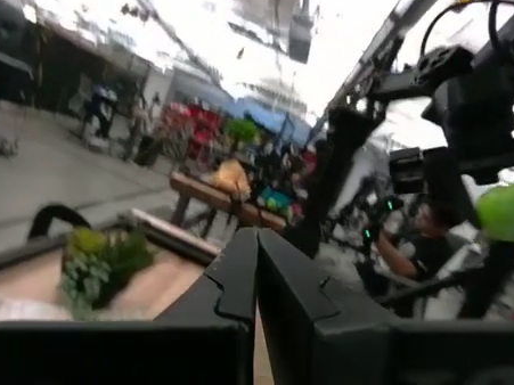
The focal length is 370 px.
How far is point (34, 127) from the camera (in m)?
5.092
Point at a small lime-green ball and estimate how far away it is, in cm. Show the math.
Pixel: (513, 206)
Opposite edges: (513, 185), (513, 242)
Size in pixels = 242 - 185 = 57 px
True size ~ 4.8 cm
Distance = focal length * true size / size in pixels = 370 * 4.8 / 57 = 31.2 cm
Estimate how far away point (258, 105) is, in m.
5.082
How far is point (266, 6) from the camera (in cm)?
435.9
